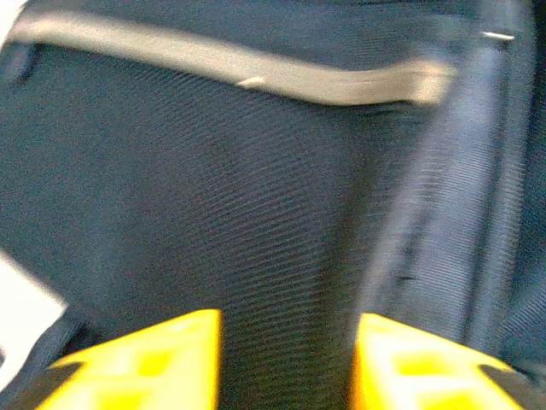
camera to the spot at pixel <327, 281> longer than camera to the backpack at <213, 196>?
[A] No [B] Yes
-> [A] No
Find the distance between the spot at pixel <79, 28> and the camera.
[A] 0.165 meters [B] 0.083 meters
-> [A] 0.165 meters
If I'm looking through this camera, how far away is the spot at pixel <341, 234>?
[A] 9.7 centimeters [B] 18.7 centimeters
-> [A] 9.7 centimeters
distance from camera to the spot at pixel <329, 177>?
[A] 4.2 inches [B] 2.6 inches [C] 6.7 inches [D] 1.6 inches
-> [A] 4.2 inches
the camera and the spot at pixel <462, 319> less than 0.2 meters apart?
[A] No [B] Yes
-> [B] Yes
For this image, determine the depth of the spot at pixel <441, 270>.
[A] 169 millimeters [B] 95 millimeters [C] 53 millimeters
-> [B] 95 millimeters
